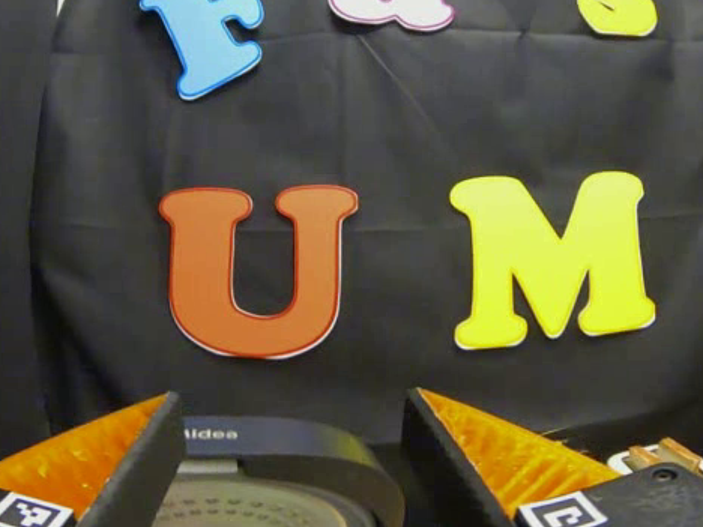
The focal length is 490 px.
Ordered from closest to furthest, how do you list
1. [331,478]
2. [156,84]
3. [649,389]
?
[331,478] < [649,389] < [156,84]

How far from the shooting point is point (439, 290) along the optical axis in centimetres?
74.0

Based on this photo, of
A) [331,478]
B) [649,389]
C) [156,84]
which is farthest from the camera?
[156,84]

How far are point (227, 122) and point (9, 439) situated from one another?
0.77 meters

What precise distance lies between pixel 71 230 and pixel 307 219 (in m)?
0.42

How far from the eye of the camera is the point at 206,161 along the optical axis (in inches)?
30.72

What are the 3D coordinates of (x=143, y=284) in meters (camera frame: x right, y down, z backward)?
(-0.345, 0.049, -0.750)

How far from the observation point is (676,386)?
68.7 cm

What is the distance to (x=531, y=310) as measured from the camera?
72.9 cm

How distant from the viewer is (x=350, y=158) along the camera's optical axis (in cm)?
76.8

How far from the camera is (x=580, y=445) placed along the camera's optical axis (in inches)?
27.37

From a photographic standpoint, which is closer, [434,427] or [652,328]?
[434,427]

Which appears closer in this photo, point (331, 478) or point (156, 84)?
point (331, 478)

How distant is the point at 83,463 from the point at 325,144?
0.73 m

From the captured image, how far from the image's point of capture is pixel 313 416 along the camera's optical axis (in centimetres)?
72.7

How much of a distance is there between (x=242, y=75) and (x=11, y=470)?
2.779 feet

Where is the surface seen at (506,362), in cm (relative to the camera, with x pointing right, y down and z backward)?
(24.6, 18.5, -72.1)

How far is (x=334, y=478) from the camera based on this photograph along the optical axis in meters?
0.20

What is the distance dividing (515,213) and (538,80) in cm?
28.4

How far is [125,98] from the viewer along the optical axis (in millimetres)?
790

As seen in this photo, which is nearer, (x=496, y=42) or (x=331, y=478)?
(x=331, y=478)

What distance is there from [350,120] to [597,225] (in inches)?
18.42

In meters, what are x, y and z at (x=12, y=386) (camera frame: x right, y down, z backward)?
(-0.571, 0.273, -0.656)
